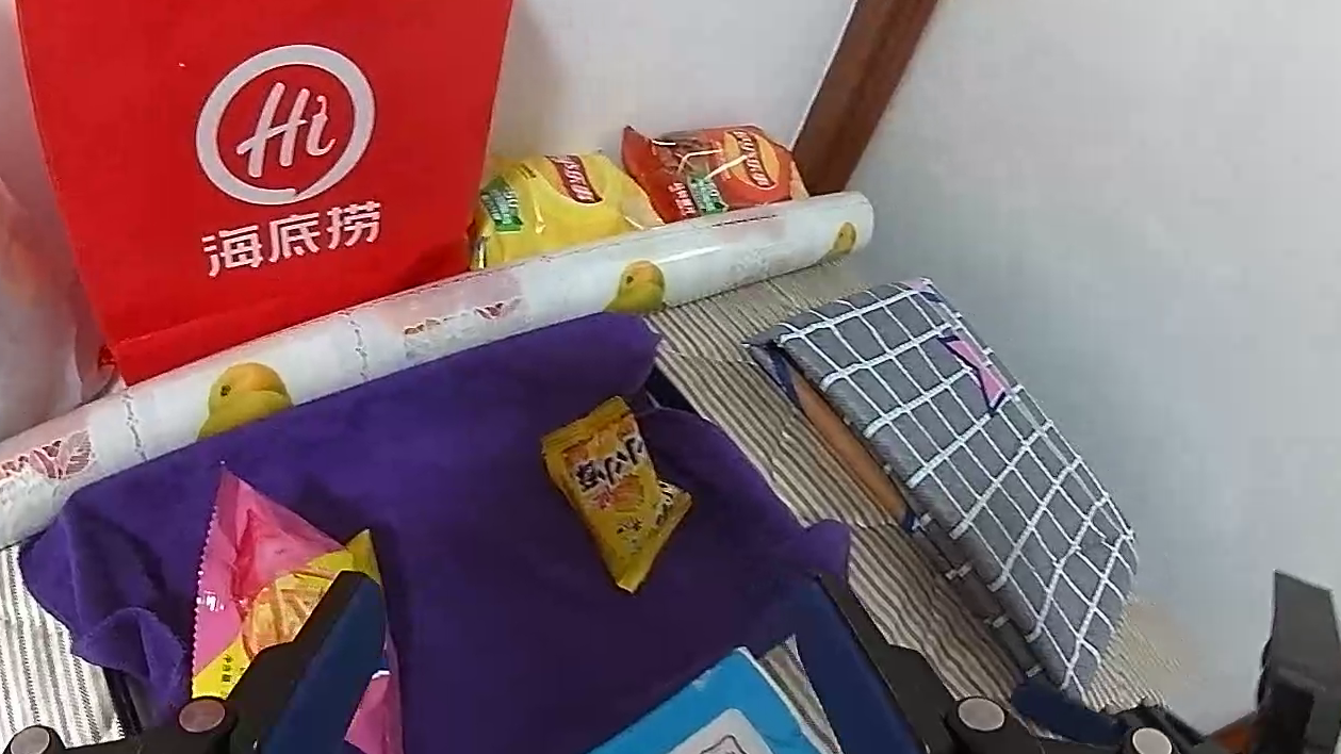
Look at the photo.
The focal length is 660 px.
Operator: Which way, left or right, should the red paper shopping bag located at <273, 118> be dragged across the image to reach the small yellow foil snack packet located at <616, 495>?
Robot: right
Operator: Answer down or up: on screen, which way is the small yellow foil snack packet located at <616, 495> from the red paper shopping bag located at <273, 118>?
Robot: down
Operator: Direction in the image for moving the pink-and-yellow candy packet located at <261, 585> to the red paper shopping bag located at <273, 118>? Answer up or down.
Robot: up
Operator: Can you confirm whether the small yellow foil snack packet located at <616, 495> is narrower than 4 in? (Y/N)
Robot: Y
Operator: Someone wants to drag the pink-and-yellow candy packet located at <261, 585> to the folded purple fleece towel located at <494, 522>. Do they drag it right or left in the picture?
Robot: right
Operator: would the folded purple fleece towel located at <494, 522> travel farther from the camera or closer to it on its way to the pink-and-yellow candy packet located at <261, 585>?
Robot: closer
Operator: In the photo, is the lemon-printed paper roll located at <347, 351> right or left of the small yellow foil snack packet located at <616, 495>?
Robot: left
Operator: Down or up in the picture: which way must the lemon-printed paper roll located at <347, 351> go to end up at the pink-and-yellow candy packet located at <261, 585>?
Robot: down
